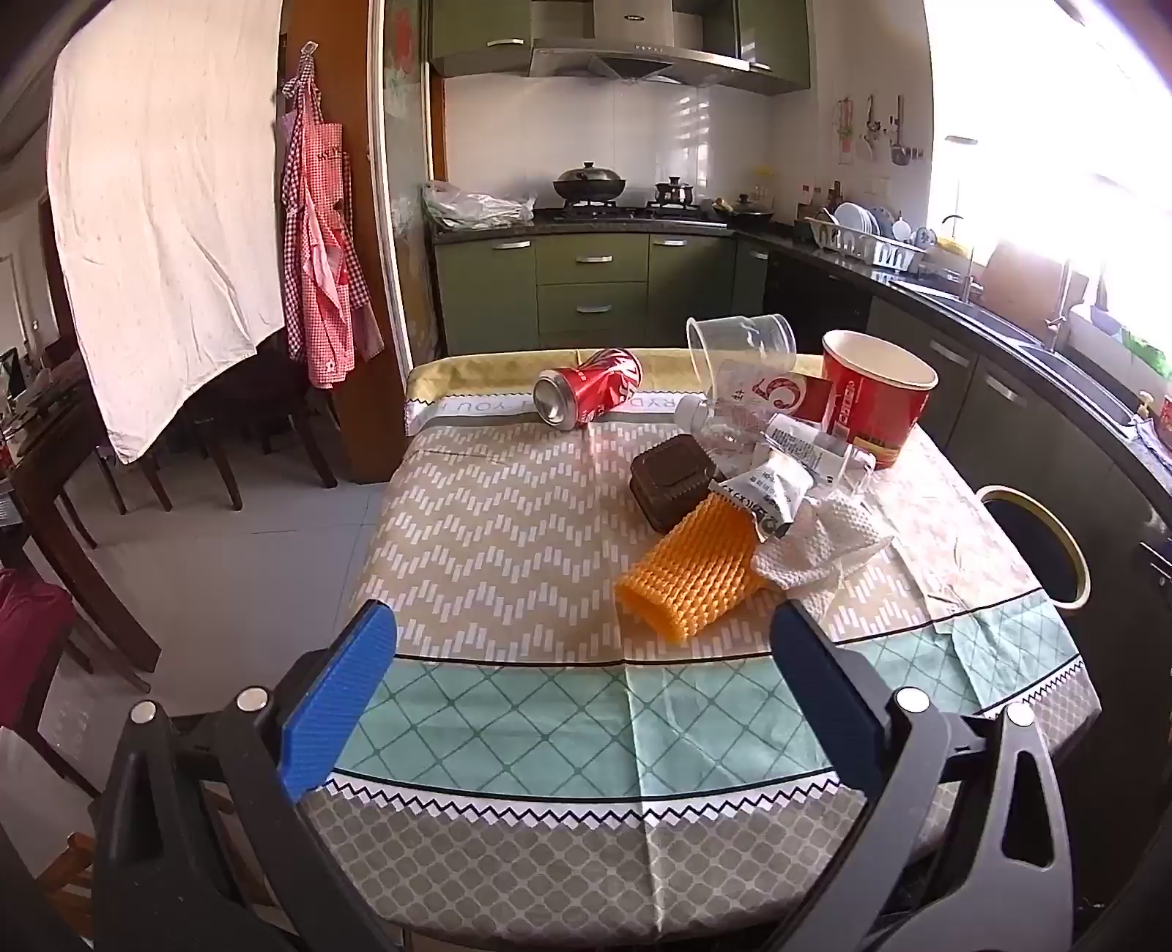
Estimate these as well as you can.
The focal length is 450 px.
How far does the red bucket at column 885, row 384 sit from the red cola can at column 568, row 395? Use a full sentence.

The Euclidean distance from the red cola can at column 568, row 395 to the red bucket at column 885, row 384 measures 28.9 centimetres.

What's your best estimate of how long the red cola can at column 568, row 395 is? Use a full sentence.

Physically, the red cola can at column 568, row 395 is about 11.6 centimetres in length.

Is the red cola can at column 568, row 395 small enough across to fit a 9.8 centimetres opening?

yes

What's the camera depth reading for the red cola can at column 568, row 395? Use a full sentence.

Looking through the camera, the red cola can at column 568, row 395 is about 40.6 centimetres away.

